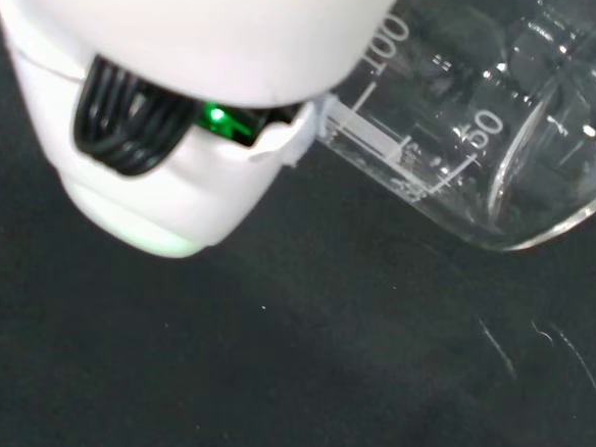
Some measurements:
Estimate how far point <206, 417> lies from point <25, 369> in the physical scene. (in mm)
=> Around 61 millimeters, point to point.
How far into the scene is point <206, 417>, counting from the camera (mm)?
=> Maybe 217 millimeters.
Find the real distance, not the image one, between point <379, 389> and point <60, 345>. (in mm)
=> approx 114 millimeters
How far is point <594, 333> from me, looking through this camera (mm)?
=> Approximately 261 millimeters.
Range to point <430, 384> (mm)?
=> Roughly 239 millimeters.
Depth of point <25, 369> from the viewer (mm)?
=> About 207 millimeters.
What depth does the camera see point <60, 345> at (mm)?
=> Roughly 212 millimeters from the viewpoint.
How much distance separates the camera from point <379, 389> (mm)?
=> Depth: 234 millimeters.
